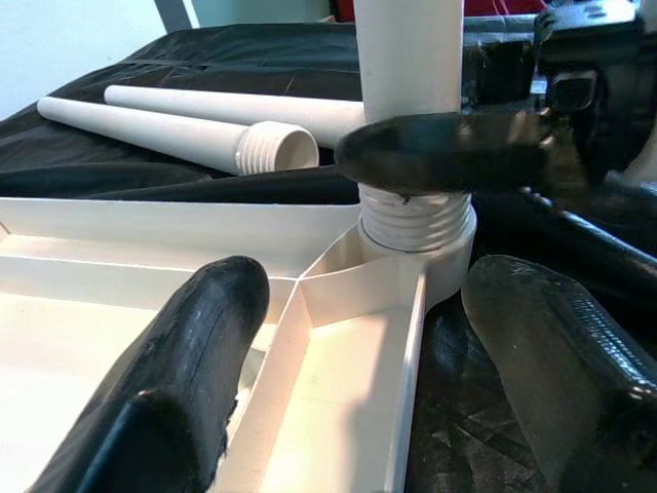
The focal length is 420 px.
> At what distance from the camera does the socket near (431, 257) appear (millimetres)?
174 millimetres
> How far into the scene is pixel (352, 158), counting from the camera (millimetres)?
142 millimetres
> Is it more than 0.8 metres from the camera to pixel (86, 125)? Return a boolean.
false
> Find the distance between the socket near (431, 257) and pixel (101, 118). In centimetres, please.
40.0 centimetres
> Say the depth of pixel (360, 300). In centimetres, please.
19.0 centimetres
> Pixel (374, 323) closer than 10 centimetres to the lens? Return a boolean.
false
